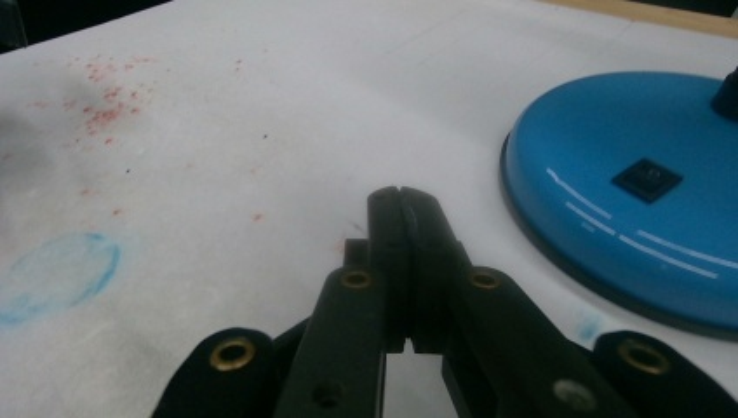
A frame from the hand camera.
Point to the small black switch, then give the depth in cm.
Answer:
(x=646, y=180), 14.0cm
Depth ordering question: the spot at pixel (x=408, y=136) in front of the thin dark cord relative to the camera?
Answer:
This photo doesn't show any thin dark cord.
